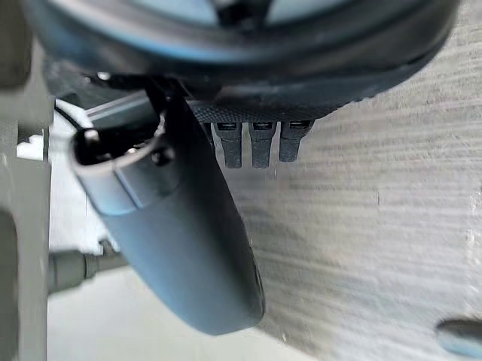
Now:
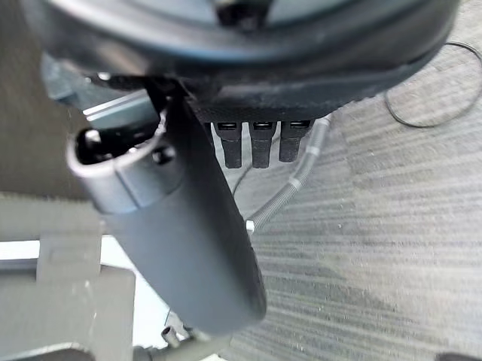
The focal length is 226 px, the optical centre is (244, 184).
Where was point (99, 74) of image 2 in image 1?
on the gripper
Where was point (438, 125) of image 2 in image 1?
hidden
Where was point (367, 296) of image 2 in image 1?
[286, 230]
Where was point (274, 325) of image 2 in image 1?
hidden
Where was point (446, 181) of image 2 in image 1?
[357, 136]
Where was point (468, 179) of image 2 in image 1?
[373, 135]
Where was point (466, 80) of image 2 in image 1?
hidden
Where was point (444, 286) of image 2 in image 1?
[341, 221]
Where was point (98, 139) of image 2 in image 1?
on the gripper
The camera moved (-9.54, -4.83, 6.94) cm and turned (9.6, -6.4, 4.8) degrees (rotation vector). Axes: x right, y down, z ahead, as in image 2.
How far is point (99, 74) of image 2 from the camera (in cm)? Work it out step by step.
Same point in image 1: it moves with the camera, so can't triangulate
Depth by eye ≈ 4.6 cm
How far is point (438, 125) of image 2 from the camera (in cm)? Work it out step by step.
Same point in image 1: hidden, so can't triangulate
Depth by eye ≈ 51.1 cm
